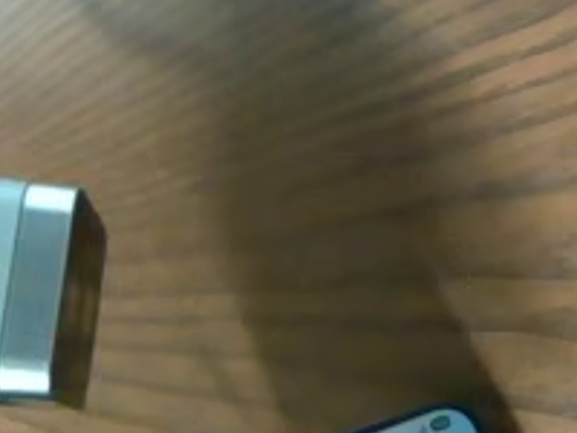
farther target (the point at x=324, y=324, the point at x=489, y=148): the point at x=324, y=324
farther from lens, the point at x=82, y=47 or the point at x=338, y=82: the point at x=82, y=47
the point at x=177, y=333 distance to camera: 326 millimeters
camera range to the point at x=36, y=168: 404 millimeters
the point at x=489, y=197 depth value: 204 millimeters
